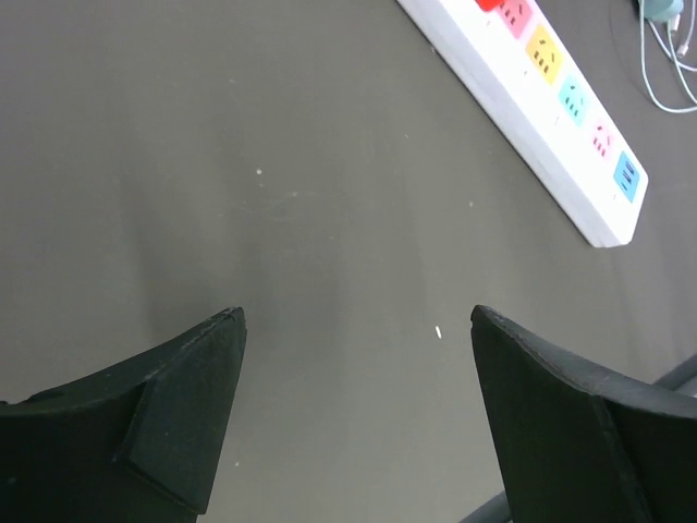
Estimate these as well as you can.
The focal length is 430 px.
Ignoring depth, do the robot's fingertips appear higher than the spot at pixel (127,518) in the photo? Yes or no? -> yes
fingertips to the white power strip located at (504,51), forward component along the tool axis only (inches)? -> ~7.9 in
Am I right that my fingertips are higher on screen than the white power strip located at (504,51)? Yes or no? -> no
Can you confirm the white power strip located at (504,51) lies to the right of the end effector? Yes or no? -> yes
